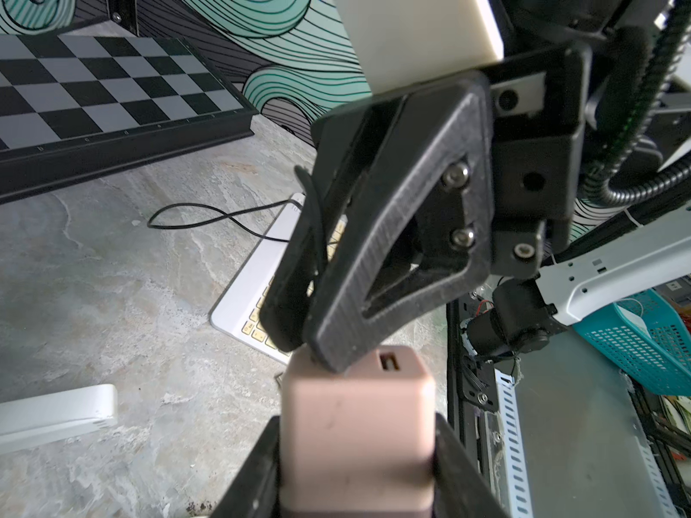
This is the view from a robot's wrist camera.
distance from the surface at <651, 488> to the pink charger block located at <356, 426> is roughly 30 inches
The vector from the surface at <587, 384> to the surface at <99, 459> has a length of 30 inches.
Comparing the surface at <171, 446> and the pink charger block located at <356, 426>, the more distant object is the surface at <171, 446>.
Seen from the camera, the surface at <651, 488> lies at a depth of 20 inches.
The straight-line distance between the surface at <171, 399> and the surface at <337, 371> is 11 inches.
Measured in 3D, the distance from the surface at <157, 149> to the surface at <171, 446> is 13 inches.
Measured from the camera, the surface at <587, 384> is 23 inches away.
